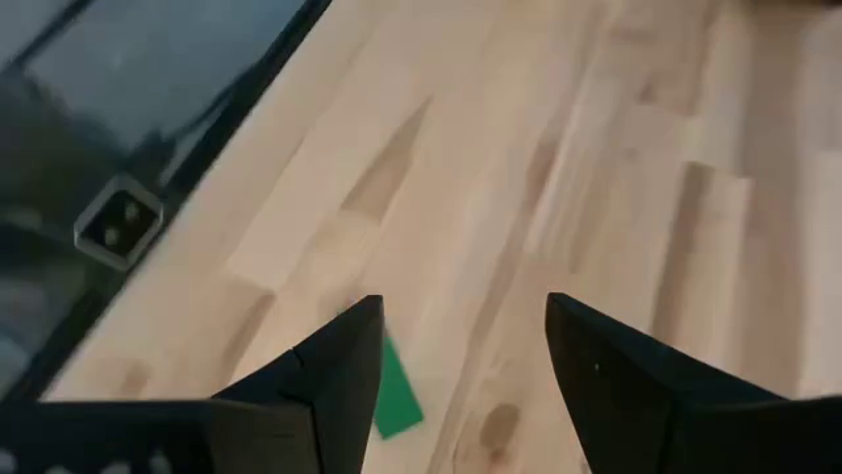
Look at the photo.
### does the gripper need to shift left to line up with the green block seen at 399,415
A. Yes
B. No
A

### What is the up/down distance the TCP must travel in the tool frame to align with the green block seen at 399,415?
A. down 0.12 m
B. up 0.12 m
A

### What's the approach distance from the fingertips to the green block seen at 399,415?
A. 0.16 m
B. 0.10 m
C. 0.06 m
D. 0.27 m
B

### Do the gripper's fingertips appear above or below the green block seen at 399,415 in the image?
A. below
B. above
B

